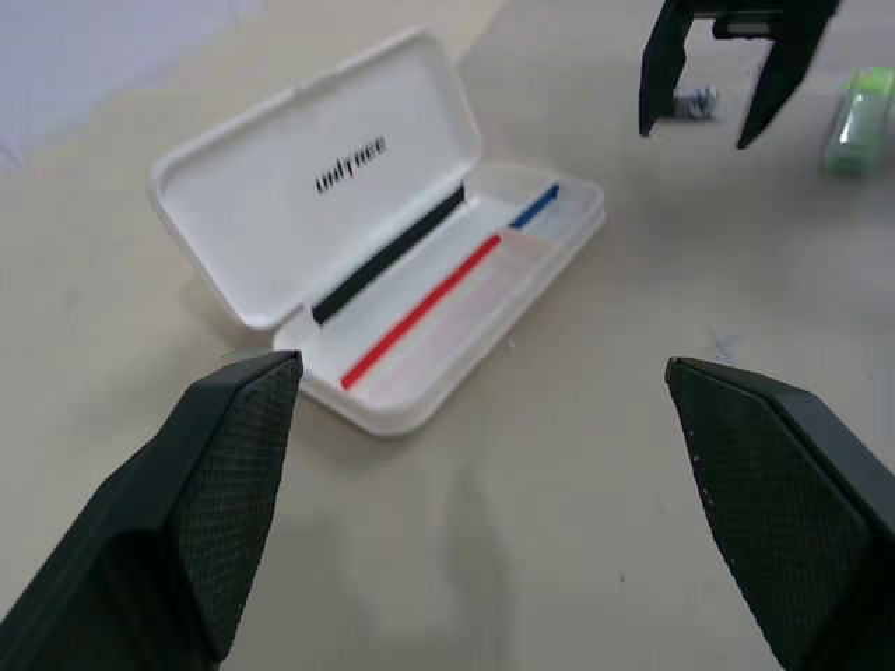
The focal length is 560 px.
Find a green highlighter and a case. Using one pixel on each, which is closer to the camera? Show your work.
Green highlighter: at (859, 132), depth ≈ 30.3 cm
Case: at (340, 213), depth ≈ 26.8 cm
Comparison: 26.8 < 30.3
Closer to the camera: case
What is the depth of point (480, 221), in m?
0.308
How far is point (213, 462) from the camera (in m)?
0.066
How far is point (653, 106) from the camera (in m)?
0.271
